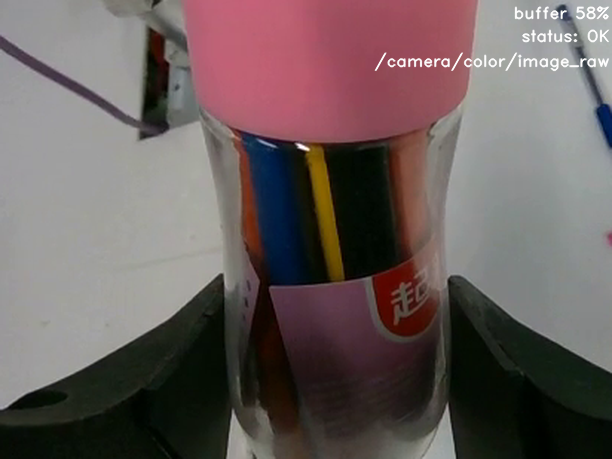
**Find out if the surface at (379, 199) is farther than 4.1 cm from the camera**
yes

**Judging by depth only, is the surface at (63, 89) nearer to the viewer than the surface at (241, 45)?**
no

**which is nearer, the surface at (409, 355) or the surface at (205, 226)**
Should be the surface at (409, 355).

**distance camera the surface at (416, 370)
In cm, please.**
Somewhere near 10.8 cm.

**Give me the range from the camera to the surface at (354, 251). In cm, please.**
Maybe 8.8 cm.

